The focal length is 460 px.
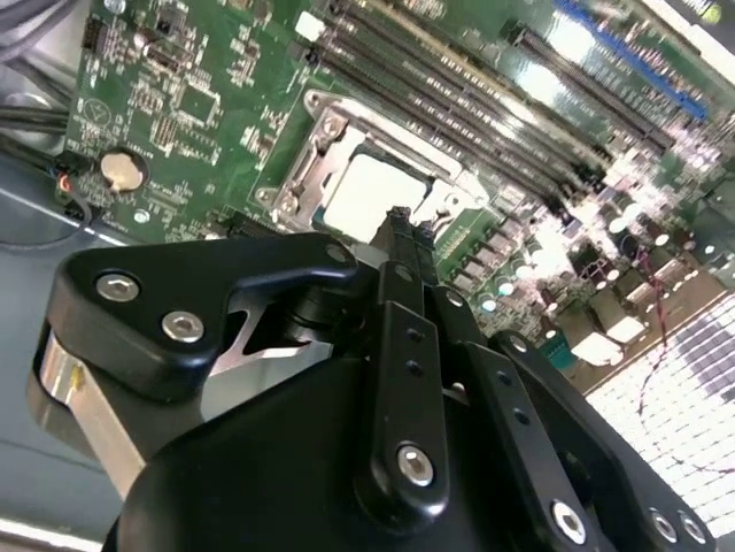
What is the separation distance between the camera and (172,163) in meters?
0.225

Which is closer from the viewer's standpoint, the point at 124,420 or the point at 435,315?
the point at 124,420

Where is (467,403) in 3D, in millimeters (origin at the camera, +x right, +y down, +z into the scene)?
(20, 26, 91)

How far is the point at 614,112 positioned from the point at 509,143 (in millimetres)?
45

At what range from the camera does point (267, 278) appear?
94 millimetres

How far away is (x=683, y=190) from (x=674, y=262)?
36 mm

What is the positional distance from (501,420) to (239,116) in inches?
7.20

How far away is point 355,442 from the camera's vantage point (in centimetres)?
6.9

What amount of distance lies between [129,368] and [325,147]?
163mm

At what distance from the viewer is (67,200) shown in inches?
9.42

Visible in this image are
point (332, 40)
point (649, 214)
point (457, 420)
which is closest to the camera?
point (457, 420)

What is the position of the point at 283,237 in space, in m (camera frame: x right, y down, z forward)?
(-0.020, -0.009, 0.110)

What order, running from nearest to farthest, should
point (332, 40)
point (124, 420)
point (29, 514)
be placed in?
1. point (124, 420)
2. point (29, 514)
3. point (332, 40)

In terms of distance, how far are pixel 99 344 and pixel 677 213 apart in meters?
0.261

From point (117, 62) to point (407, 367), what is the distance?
19.7cm

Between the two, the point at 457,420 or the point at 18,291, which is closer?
the point at 457,420

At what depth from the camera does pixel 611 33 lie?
0.167 metres

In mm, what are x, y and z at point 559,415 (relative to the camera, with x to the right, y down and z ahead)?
(42, 31, 99)

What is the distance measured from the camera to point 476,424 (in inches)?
3.34

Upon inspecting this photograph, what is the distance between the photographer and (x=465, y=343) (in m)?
0.100

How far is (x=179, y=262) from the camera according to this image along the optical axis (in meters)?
0.085

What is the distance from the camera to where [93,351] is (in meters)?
0.070

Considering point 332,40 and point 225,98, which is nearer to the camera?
point 332,40
